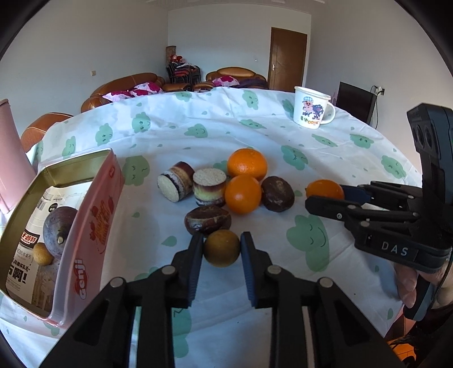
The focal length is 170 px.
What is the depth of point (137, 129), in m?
0.33
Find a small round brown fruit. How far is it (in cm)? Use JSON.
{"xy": [222, 245], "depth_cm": 10.9}
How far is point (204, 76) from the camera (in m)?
3.65
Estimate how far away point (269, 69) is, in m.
3.31
